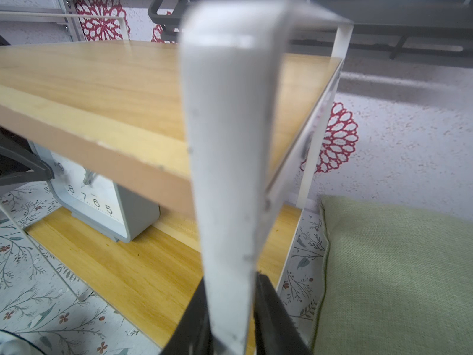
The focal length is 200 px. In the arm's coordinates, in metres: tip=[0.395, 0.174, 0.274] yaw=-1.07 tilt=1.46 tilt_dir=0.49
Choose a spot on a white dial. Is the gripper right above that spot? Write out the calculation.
White dial: at (90, 188)
Where the gripper would land: below the image
Offset right in the image ≈ -0.167 m
Offset up in the image ≈ 0.130 m
Image right, in the arm's axes = (cos(yaw), sin(yaw)) = (cos(-1.07), sin(-1.07)) = (0.480, -0.877)
Image up, in the arm's axes = (-sin(yaw), cos(yaw)) = (0.877, 0.480)
Move = offset right × image right + offset up × image up = -0.167 × (0.480, -0.877) + 0.130 × (0.877, 0.480) = (0.034, 0.209) m
New position = tip + move = (0.395, 0.174) + (0.034, 0.209) = (0.429, 0.383) m
Length of the move = √(0.034² + 0.209²) = 0.212 m
Lined up (within 0.02 m)? 0.212 ≥ 0.02, so no
